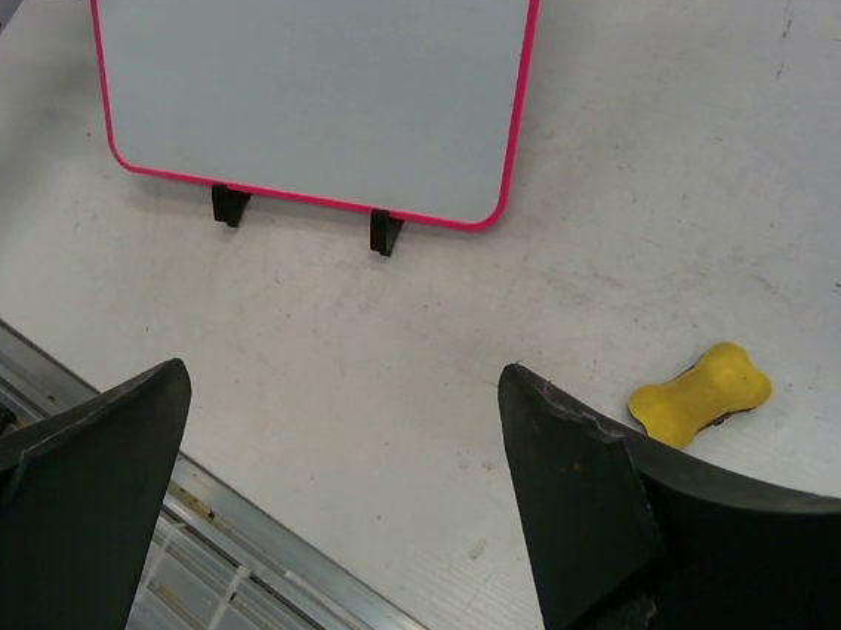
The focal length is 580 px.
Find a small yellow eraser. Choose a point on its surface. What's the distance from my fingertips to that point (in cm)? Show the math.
Where the fingertips would meet: pixel (342, 373), depth: about 14.9 cm
Small yellow eraser: pixel (701, 397), depth: about 33.3 cm
Forward = object depth - fingertip depth = 33.3 - 14.9 = 18.4 cm
Right of the fingertips: about 19.9 cm
Down from the fingertips: about 3.4 cm
Distance = sqrt(forward^2 + right^2 + down^2) = sqrt(18.4^2 + 19.9^2 + 3.4^2) = 27.3 cm
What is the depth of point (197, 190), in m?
0.537
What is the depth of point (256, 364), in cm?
46.0
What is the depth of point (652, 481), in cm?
7.6
